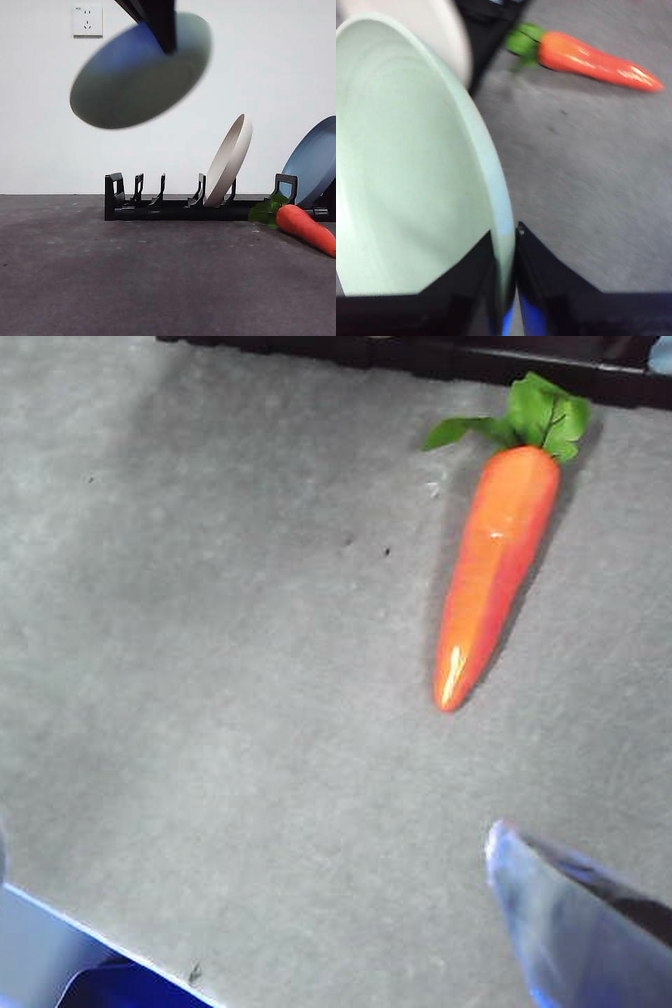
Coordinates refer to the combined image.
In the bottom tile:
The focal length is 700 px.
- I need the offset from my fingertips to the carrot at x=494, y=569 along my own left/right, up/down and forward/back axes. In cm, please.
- Right by 11.9 cm, up by 1.0 cm and forward by 23.1 cm.
